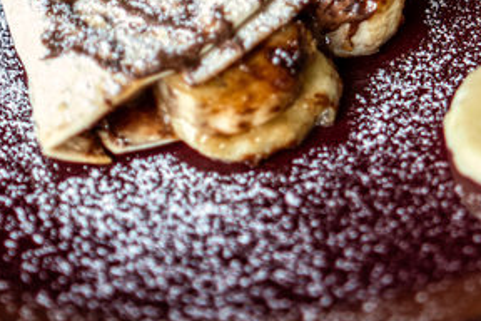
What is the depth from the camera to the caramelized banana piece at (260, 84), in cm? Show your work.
Edge pixels: (173, 133), (333, 65)
Real size parallel to the image plane ≈ 3.2 cm
Size in pixels = √((333 - 173)² + (133 - 65)²) = 174 px
Focal length ≈ 2100 px
Distance from the camera = focal length · real size / size in pixels = 2100 · 3.2 / 174 = 38.6 cm
